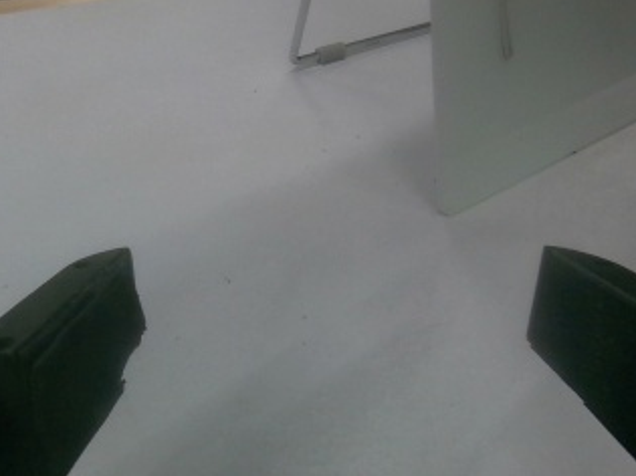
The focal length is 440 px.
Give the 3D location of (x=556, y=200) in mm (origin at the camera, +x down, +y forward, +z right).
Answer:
(-17, 202, 106)

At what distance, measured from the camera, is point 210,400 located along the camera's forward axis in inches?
5.12

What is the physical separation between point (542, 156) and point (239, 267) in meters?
0.153

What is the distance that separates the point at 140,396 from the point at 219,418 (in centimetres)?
2.5

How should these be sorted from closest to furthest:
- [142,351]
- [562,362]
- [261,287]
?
[562,362]
[142,351]
[261,287]

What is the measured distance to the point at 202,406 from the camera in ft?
0.422

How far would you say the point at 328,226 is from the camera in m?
0.182

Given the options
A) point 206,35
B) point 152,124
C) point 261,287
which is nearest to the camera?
point 261,287

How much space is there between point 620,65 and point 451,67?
0.400 feet

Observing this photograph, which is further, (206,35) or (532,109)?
(206,35)

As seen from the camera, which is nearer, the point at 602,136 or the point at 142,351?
the point at 142,351

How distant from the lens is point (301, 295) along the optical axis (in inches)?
6.22

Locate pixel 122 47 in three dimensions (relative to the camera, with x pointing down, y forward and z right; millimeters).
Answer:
(-127, 282, -130)

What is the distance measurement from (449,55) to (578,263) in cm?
10.7

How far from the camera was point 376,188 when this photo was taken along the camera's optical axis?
20.1 centimetres

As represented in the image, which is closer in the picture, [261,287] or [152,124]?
[261,287]

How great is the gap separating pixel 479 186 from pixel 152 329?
0.476 ft

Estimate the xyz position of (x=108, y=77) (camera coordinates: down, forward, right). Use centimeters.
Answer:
(-9.6, 25.5, -12.6)

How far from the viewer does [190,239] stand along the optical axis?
0.173 meters

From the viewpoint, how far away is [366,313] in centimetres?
15.5

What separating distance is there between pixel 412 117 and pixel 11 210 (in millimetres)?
200

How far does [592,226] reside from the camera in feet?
0.631

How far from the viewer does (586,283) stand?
2.85 inches
